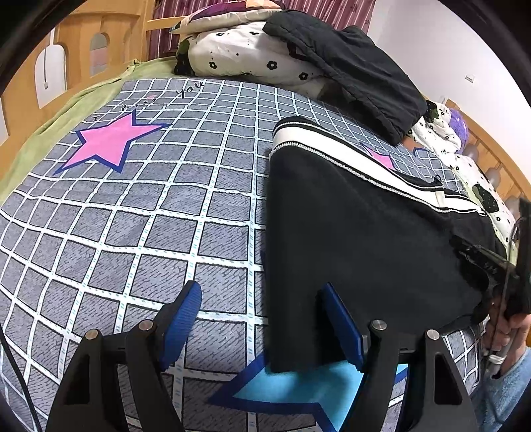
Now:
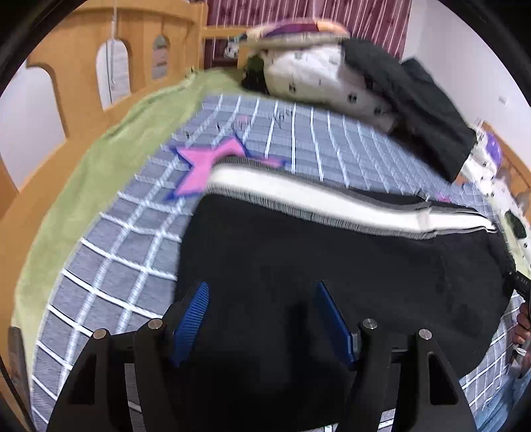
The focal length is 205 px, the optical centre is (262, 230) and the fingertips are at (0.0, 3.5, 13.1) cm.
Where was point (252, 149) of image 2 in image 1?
[141, 118]
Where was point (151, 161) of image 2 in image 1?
[59, 144]
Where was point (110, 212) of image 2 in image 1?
[20, 187]
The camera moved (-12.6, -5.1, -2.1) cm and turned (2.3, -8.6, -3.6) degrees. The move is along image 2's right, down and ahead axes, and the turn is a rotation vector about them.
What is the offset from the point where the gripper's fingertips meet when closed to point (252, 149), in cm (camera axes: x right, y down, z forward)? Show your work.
In image 1: (141, 118)
Lens distortion: too large to triangulate
Estimated depth ≈ 30.3 cm
Right of the camera ≈ -1.6 cm
Down from the camera ≈ -12.7 cm
Offset = (right, down, depth) - fingertips = (-1.6, -12.7, 30.3) - (0.0, 3.5, 13.1) = (-1.6, -16.2, 17.2) cm
Between the fingers? no
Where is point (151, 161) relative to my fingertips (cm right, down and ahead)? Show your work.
In image 1: (59, 144)
Lens distortion: too large to triangulate
Estimated depth ≈ 25.1 cm
Right of the camera ≈ -15.9 cm
Down from the camera ≈ -9.9 cm
Offset = (right, down, depth) - fingertips = (-15.9, -9.9, 25.1) - (0.0, 3.5, 13.1) = (-15.9, -13.4, 12.0) cm
Between the fingers? no
